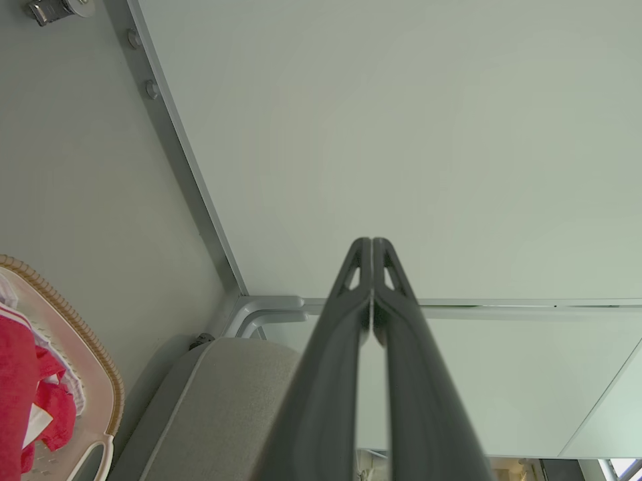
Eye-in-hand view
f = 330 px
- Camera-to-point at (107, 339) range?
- 0.609 metres
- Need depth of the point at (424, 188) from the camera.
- 0.646 metres
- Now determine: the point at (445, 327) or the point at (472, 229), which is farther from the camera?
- The point at (445, 327)
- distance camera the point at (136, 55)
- 0.657 metres
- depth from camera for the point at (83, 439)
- 0.436 metres
